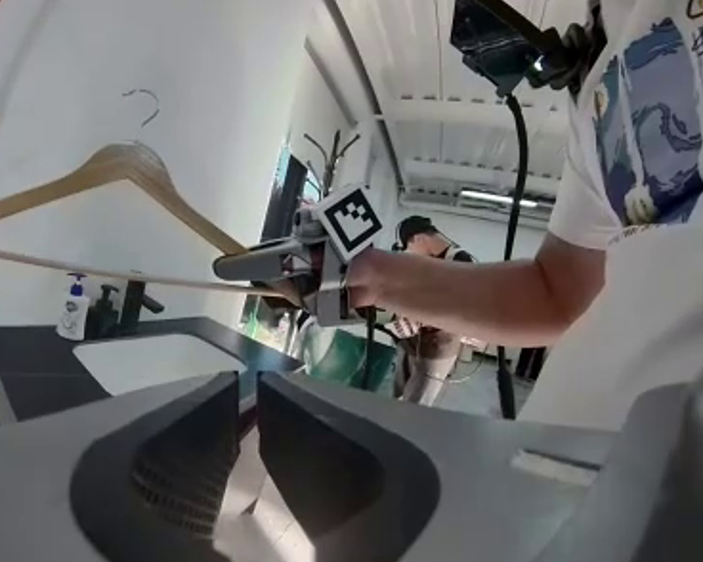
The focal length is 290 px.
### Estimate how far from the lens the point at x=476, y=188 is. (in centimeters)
It's 478.2 centimeters away.

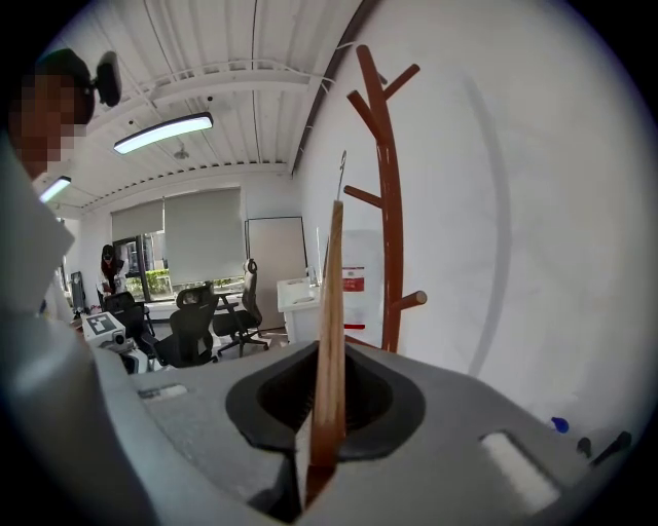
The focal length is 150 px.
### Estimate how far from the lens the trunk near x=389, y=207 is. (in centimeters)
It's 22.7 centimeters away.

